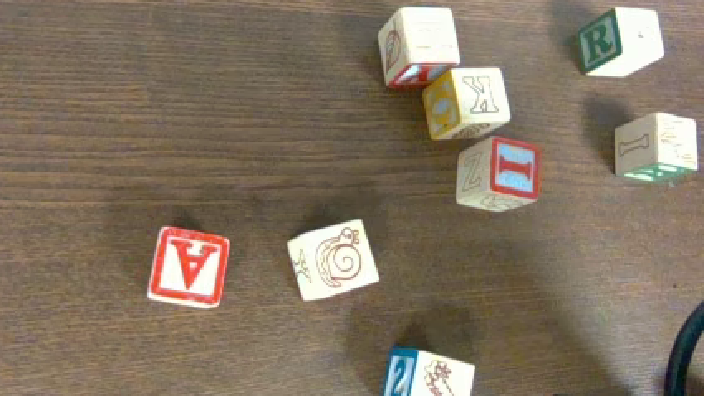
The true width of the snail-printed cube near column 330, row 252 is 3.6 cm.
